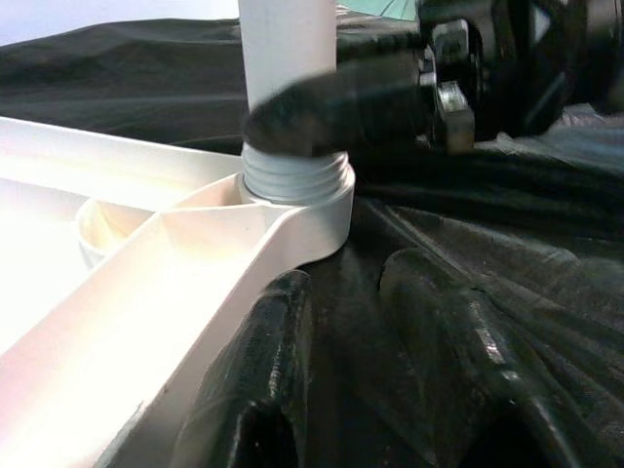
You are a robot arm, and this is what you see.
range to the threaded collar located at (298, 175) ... 14.9 centimetres
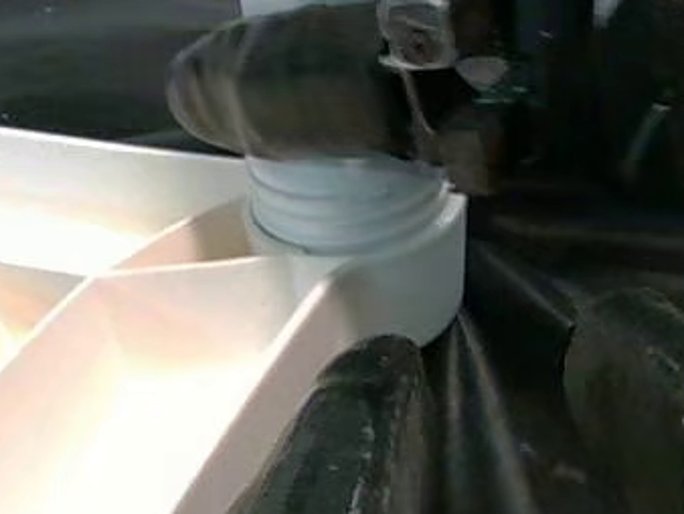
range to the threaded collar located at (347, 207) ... 15.9 centimetres
